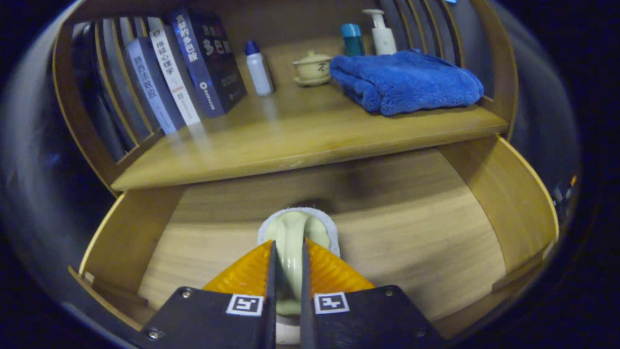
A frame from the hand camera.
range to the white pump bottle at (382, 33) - 28.2 cm
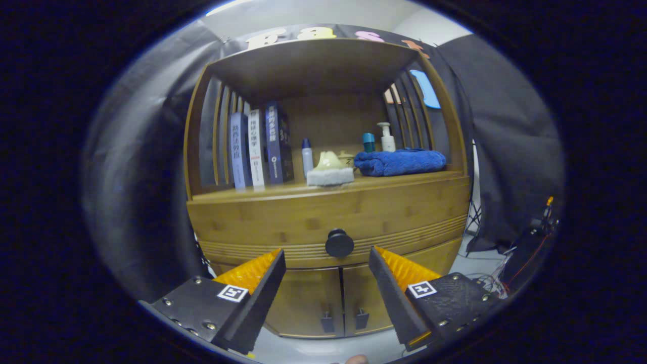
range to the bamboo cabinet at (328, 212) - 23.1 cm
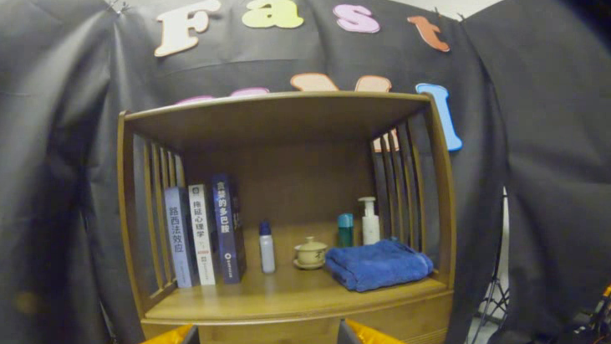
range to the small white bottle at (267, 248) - 64.8 cm
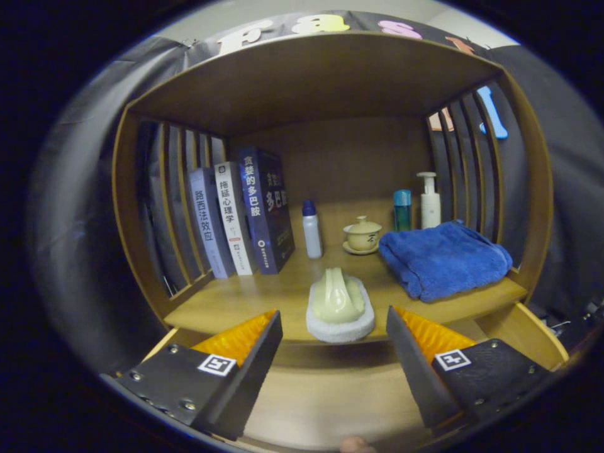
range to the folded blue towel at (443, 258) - 20.5 cm
